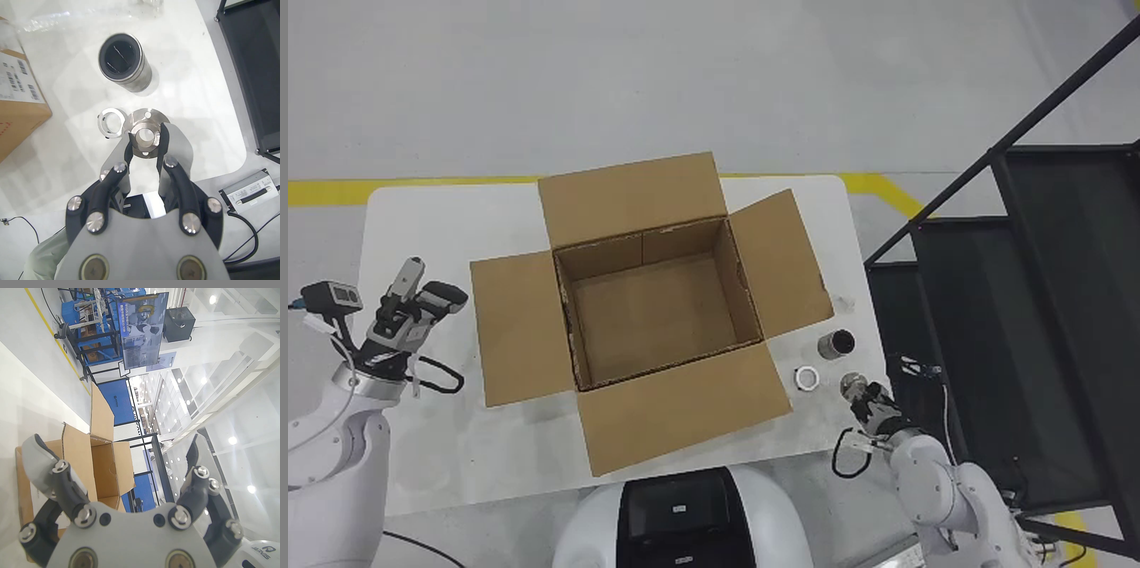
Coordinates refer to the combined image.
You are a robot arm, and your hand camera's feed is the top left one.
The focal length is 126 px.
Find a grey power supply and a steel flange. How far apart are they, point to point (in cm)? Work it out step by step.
Grey power supply: at (249, 191), depth ≈ 66.3 cm
Steel flange: at (145, 134), depth ≈ 12.7 cm
Difference in the image plane ≈ 65.7 cm
Depth difference = 66.3 - 12.7 = 53.6 cm
Distance = sqrt(difference in the image plane^2 + depth difference^2) = sqrt(65.7^2 + 53.6^2) = 84.8 cm
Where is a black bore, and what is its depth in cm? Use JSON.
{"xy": [124, 66], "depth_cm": 18.6}
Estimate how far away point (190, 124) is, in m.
0.194
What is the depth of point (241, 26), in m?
0.596
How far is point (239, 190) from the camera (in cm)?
67.7
